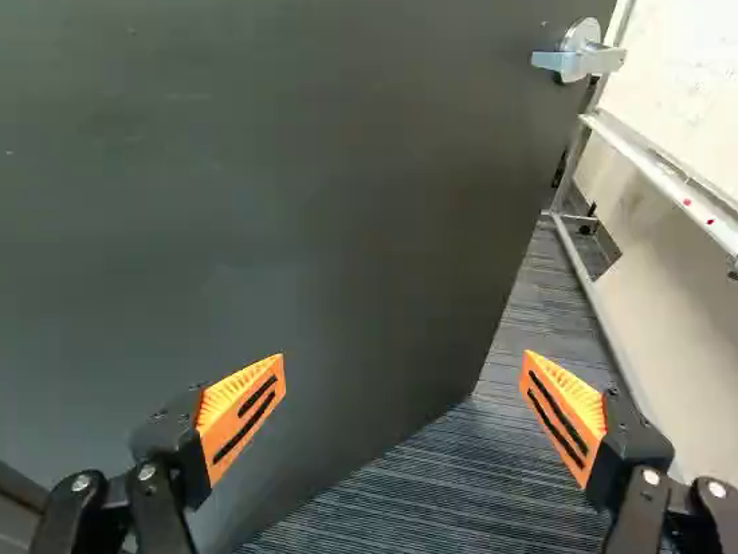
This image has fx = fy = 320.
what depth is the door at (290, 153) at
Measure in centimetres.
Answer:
Roughly 34.8cm
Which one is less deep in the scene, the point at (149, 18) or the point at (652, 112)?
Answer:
The point at (149, 18)
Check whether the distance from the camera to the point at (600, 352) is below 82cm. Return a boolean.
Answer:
False
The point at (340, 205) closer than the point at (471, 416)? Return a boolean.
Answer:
True
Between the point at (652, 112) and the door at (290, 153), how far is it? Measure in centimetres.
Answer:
Roughly 134.6cm
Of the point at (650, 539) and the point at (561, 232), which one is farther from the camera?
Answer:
The point at (561, 232)
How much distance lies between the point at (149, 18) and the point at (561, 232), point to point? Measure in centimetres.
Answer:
Roughly 192.5cm
